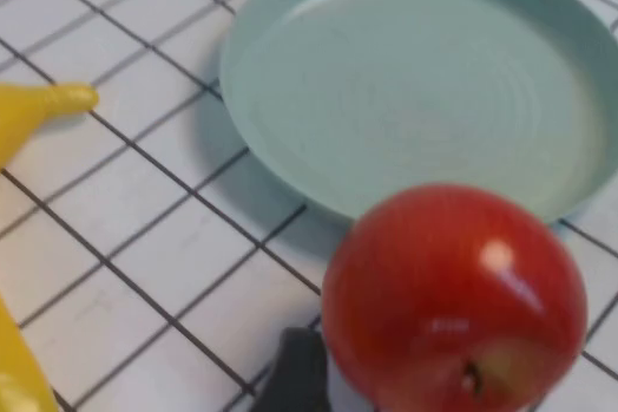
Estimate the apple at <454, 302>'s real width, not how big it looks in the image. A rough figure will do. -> The real-world width of the apple at <454, 302> is close to 7 cm.
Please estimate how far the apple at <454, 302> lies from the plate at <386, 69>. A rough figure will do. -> The distance from the apple at <454, 302> to the plate at <386, 69> is 17 cm.
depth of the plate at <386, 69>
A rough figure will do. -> The depth of the plate at <386, 69> is 33 cm.
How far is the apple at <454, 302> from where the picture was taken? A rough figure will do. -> Measured from the camera, the apple at <454, 302> is 18 cm away.
